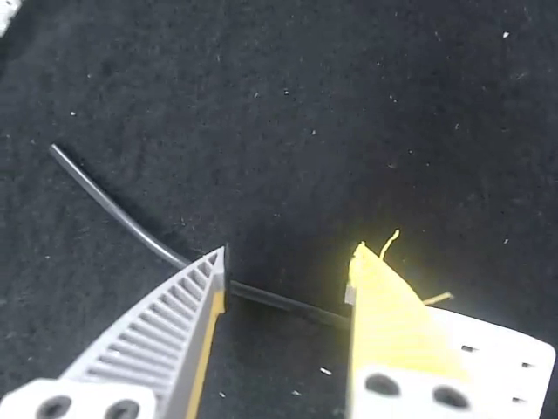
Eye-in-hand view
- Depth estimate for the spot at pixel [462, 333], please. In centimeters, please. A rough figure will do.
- Looks like 14 centimeters.
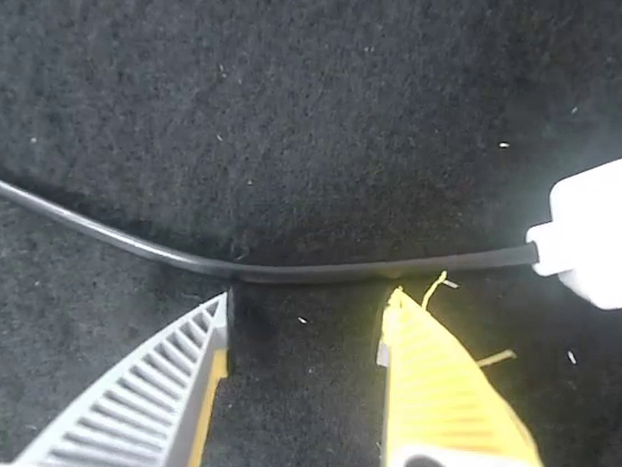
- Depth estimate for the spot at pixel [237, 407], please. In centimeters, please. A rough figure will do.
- Looks like 13 centimeters.
